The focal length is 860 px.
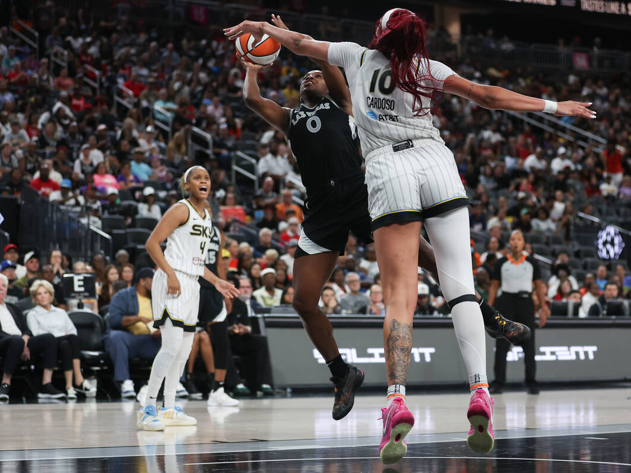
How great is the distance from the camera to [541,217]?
18.9 m

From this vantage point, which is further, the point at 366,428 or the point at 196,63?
the point at 196,63

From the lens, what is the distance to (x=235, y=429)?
6.54 meters

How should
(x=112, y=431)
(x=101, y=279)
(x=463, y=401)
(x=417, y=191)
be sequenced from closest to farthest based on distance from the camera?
(x=417, y=191), (x=112, y=431), (x=463, y=401), (x=101, y=279)

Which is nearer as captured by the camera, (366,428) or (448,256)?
(448,256)

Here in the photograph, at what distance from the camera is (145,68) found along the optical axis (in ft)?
67.3

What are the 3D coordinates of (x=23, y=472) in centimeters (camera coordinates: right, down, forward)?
(-138, 112, 408)

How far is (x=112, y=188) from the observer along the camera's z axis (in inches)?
584

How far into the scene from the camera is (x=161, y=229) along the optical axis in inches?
274

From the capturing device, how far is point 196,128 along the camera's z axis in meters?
17.9

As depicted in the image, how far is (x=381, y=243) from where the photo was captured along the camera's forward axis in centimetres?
419

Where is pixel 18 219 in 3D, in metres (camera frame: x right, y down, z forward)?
(-4.57, -0.26, 13.25)

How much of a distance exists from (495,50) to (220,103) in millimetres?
12362

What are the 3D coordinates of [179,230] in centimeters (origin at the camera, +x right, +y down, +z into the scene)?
(-112, -5, 710)

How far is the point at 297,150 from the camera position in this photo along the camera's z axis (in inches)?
224

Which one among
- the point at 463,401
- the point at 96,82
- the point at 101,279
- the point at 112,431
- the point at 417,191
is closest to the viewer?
the point at 417,191

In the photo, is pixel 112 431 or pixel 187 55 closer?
pixel 112 431

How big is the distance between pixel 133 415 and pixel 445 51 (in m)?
22.1

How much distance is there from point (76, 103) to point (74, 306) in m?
7.74

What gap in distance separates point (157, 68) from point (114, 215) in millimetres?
7224

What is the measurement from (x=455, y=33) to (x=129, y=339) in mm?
22100

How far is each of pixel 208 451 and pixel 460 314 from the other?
1.81 meters

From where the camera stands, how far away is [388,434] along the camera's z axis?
3815 mm
